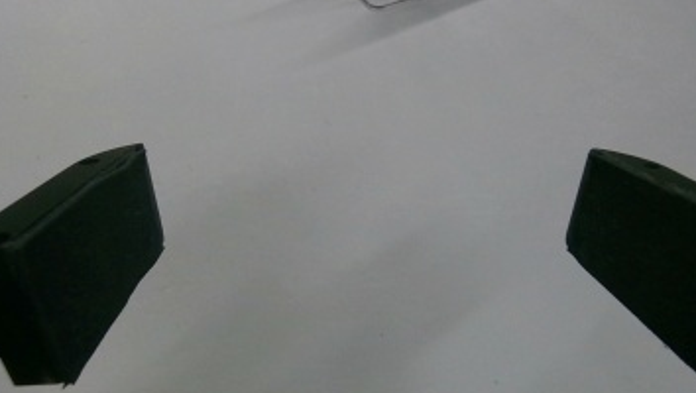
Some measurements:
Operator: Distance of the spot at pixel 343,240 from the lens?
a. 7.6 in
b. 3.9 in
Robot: a
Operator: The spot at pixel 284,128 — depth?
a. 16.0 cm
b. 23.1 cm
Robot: b
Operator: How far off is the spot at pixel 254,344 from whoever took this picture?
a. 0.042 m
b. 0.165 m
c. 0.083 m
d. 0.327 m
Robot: b
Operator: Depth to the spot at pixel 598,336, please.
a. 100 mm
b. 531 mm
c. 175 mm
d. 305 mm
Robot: c
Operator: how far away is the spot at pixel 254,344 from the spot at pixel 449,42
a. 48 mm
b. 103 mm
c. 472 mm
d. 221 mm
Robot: d
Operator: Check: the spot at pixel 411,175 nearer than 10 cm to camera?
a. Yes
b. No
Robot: b
